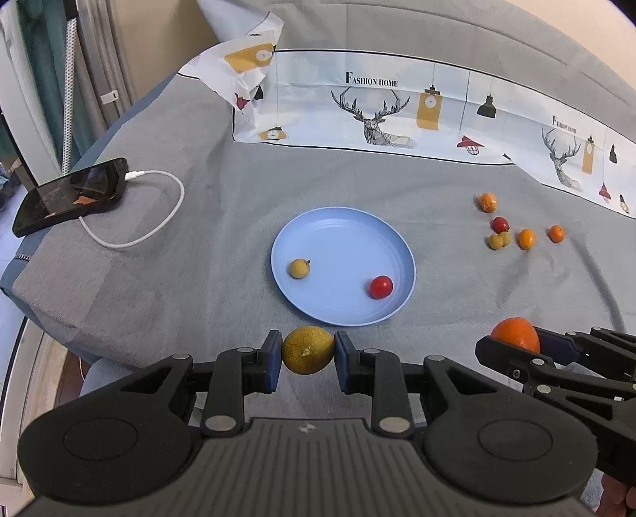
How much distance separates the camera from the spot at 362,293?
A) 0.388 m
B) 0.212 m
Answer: A
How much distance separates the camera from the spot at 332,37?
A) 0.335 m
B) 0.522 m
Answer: B
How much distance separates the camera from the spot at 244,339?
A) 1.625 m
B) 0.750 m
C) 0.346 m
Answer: C
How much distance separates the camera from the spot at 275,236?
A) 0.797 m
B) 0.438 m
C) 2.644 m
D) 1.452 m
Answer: B
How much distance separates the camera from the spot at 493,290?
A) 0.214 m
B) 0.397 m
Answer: B
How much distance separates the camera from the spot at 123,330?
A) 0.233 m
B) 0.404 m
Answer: A
